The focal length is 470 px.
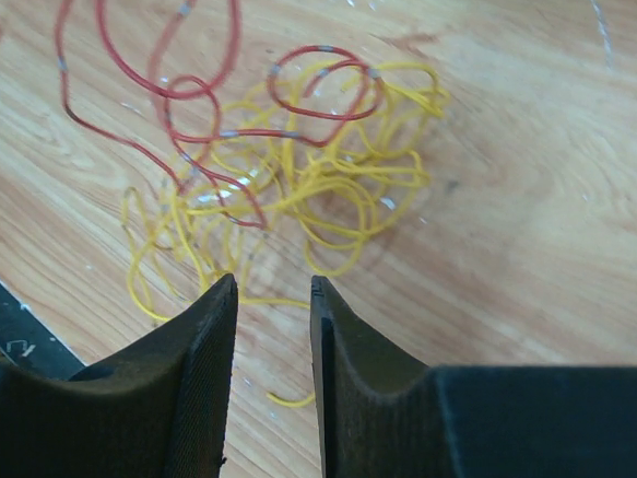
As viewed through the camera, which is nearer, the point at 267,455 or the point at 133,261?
the point at 267,455

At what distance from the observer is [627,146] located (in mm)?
171

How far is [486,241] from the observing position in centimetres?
17.9

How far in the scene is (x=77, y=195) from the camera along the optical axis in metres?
0.24

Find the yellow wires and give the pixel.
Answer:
(316, 193)

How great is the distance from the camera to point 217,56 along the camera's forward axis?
22.9 centimetres

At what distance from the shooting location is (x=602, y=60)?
7.00 inches

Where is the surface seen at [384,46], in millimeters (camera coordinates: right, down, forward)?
(28, -84, 204)

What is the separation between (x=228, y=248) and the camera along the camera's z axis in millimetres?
209

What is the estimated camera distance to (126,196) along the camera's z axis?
0.755 ft

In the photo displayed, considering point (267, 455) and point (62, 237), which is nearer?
point (267, 455)

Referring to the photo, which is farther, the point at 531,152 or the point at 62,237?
the point at 62,237

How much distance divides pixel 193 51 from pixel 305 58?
0.202 ft

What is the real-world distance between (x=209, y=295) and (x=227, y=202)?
0.10 meters

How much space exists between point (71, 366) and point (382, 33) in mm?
220

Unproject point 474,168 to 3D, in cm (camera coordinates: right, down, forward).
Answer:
(6.0, -2.7, 18.4)

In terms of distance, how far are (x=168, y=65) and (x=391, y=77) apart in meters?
0.12

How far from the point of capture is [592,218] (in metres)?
0.17
